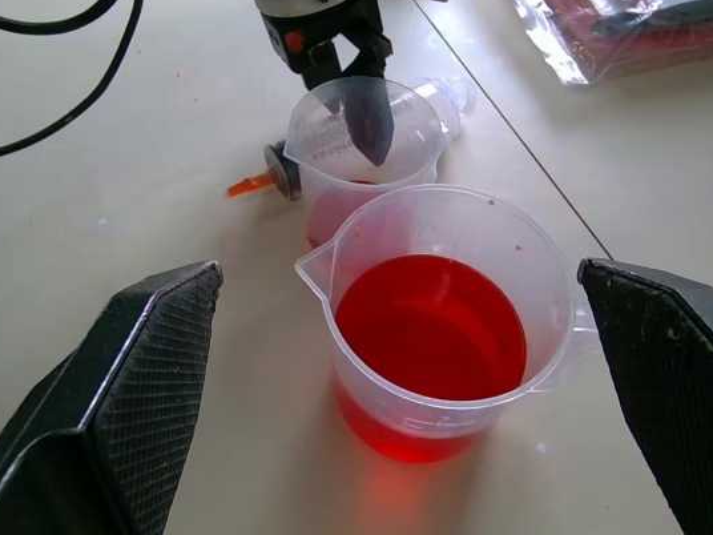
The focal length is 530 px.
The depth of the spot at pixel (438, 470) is 10.4 in.
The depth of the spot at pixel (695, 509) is 2.7 in.
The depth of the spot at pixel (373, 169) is 11.1 in.
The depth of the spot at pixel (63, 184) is 13.5 in.
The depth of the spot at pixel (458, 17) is 17.9 in.
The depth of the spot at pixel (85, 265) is 12.4 in.
